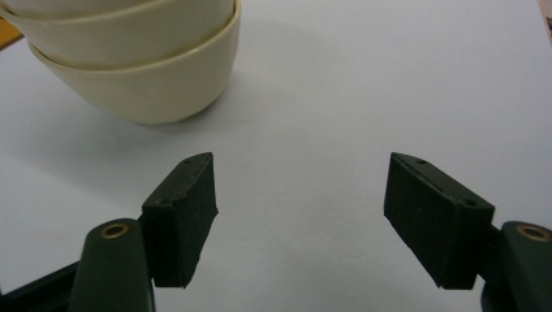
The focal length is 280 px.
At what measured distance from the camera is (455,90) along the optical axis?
0.223 meters

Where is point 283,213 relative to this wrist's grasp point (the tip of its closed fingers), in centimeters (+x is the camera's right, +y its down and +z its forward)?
(-0.4, 2.7, 5.1)

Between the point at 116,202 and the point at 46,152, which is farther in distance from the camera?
the point at 46,152

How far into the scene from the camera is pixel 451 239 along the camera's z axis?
0.068m

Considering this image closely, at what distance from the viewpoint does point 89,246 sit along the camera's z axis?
0.060 metres

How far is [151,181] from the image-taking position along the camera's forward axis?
17.6 centimetres

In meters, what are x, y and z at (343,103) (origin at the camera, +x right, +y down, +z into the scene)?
(0.051, -0.040, 0.214)

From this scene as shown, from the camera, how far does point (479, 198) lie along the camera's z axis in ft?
0.225

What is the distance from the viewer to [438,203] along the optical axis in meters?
0.072

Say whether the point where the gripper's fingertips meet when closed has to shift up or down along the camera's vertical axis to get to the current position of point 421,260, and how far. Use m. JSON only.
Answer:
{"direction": "down", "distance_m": 0.023}

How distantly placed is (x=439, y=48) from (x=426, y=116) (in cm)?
9.4

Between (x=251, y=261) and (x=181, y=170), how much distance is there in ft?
0.271

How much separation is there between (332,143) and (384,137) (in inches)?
1.46

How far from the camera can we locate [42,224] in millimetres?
160

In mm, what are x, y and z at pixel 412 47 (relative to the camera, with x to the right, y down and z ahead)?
(125, -99, 258)

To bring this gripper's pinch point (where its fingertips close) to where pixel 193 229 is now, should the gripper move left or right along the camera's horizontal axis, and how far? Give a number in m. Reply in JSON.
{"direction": "left", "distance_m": 0.031}

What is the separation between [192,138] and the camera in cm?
19.5

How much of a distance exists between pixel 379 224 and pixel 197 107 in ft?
0.433

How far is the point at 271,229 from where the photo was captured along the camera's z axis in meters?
0.158

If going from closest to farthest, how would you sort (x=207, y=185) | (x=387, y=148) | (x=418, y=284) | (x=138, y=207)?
(x=207, y=185) < (x=418, y=284) < (x=138, y=207) < (x=387, y=148)

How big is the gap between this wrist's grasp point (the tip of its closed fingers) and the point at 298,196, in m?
0.060

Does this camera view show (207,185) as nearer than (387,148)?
Yes

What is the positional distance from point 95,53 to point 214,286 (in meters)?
0.124

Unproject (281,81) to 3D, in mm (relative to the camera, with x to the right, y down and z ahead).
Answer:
(5, -61, 230)

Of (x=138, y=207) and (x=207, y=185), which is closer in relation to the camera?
(x=207, y=185)

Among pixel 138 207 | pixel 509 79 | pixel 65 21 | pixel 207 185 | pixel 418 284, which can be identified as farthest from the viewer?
pixel 509 79
